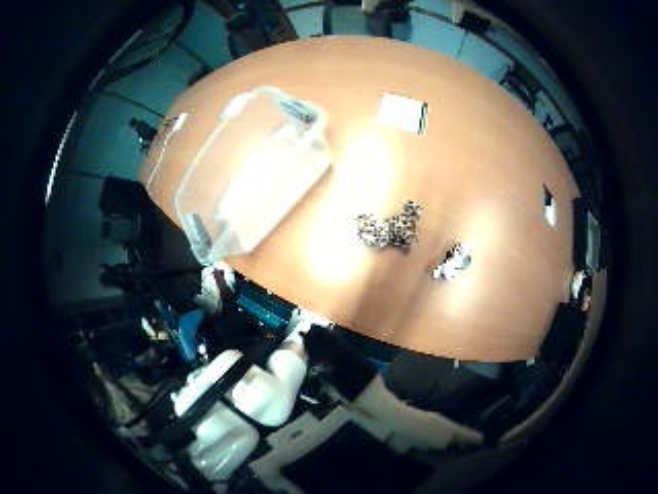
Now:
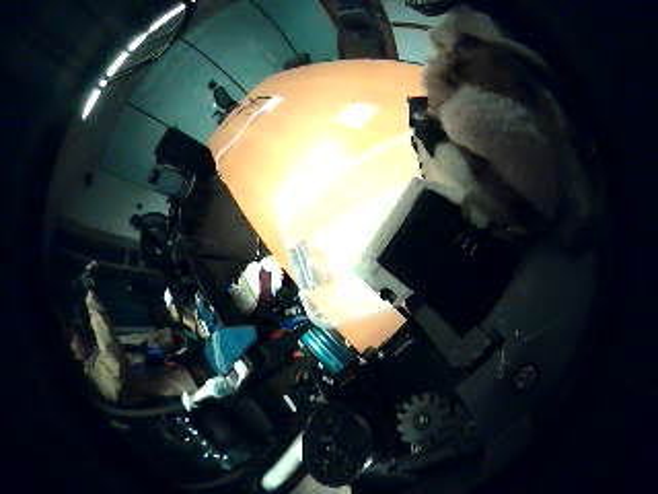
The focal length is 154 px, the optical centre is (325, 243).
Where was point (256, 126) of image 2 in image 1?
[171, 147]
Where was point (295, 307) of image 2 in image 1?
[251, 292]
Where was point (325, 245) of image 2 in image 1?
[224, 215]
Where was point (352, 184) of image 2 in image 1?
[217, 159]
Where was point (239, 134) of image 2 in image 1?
[160, 159]
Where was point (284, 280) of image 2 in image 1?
[236, 273]
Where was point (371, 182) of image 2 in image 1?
[233, 151]
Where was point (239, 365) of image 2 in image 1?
[201, 347]
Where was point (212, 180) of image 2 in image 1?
[156, 212]
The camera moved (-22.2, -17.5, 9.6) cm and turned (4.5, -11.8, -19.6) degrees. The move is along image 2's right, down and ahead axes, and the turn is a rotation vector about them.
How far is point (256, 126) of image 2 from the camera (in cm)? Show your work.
Same point in image 1: (171, 147)
Lens distortion: too large to triangulate
Depth by eye ≈ 91.7 cm
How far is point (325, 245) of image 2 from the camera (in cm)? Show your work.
Same point in image 1: (224, 215)
Lens distortion: too large to triangulate
Depth by eye ≈ 49.9 cm
